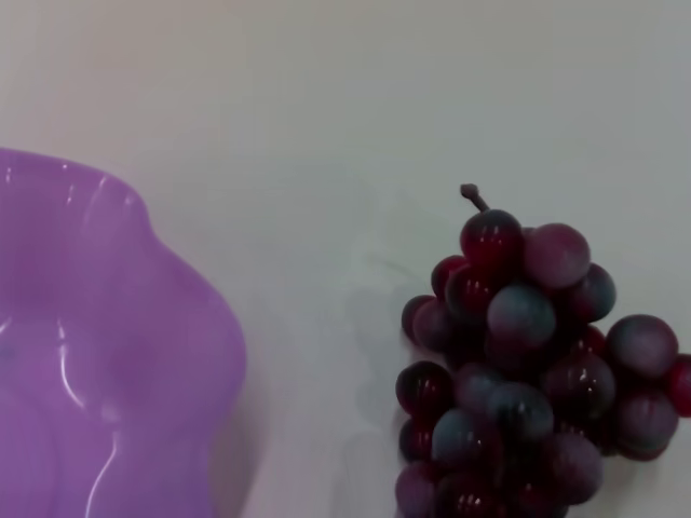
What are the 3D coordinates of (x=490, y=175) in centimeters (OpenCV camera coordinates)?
(6.4, -3.9, 30.3)

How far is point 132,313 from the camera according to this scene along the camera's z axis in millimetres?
218

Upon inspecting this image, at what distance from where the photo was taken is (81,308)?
0.764 feet

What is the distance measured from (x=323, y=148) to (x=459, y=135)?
0.218ft

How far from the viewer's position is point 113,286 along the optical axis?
0.222m

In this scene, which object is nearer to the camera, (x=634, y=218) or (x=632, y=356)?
(x=632, y=356)

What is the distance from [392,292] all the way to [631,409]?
103 millimetres

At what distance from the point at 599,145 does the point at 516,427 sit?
18.7 centimetres

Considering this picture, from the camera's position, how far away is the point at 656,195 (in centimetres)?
29.8

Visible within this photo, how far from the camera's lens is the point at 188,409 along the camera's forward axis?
0.200 meters

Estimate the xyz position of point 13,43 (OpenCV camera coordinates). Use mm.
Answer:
(-176, -113, 343)

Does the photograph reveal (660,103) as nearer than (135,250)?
No

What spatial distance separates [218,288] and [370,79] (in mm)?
146

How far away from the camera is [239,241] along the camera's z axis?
274 mm

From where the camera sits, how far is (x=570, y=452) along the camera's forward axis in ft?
0.572

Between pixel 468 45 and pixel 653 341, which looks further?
pixel 468 45

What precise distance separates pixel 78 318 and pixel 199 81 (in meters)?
0.149

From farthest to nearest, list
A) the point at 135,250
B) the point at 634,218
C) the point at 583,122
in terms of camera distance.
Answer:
the point at 583,122, the point at 634,218, the point at 135,250

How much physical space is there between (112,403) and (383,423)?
0.305 feet

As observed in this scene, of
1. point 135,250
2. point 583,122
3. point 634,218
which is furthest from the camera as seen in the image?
point 583,122

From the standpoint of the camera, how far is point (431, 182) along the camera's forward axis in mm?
299

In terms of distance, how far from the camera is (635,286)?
0.269 m

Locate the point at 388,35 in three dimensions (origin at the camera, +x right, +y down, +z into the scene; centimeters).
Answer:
(1.9, -12.4, 36.1)
